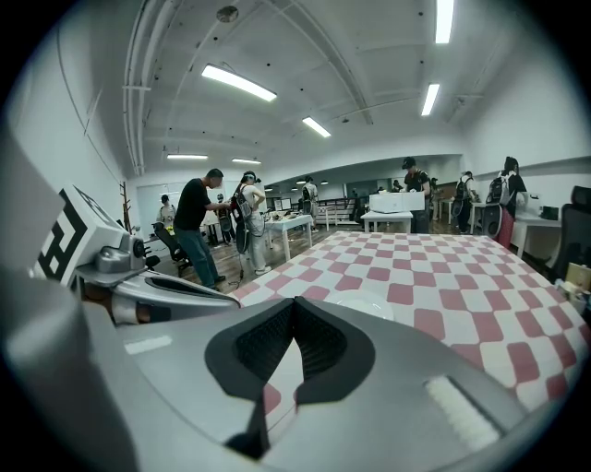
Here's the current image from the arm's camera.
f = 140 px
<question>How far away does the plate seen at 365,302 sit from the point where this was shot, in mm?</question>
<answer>283 mm</answer>
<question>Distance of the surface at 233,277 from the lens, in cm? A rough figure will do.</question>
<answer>212 cm</answer>
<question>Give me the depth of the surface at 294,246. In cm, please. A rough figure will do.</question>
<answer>313 cm</answer>
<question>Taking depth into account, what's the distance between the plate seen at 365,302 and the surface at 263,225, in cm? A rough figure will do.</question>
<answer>186 cm</answer>
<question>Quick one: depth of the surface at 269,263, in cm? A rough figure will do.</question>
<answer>252 cm</answer>
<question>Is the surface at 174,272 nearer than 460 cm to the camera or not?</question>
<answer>yep</answer>
